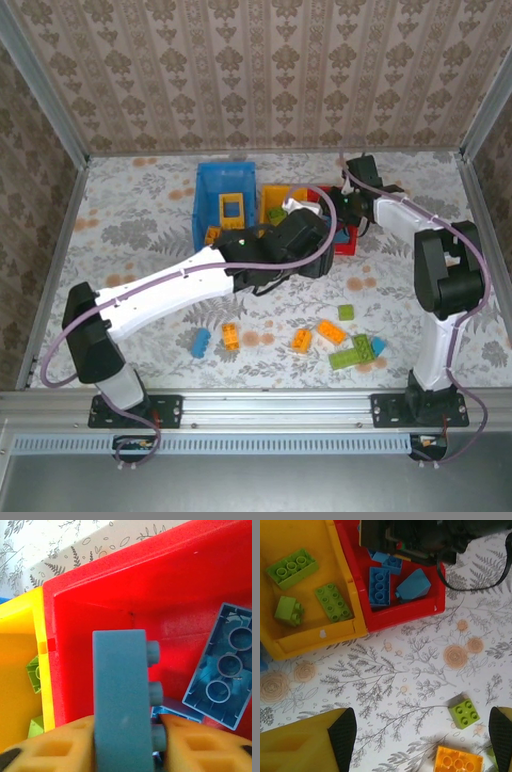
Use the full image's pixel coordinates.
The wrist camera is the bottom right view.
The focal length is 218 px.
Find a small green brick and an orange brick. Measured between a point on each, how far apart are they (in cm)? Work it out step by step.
Small green brick: pixel (464, 712), depth ≈ 30.4 cm
Orange brick: pixel (458, 762), depth ≈ 28.7 cm
Offset across the image ≈ 6.3 cm
Depth offset = 30.4 - 28.7 = 1.7 cm
Distance = sqrt(offset across the image^2 + depth offset^2) = sqrt(6.3^2 + 1.7^2) = 6.5 cm
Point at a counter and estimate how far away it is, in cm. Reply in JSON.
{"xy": [405, 665], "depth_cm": 32.7}
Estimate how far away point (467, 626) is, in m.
0.368
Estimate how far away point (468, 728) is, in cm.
31.8
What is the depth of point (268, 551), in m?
0.313
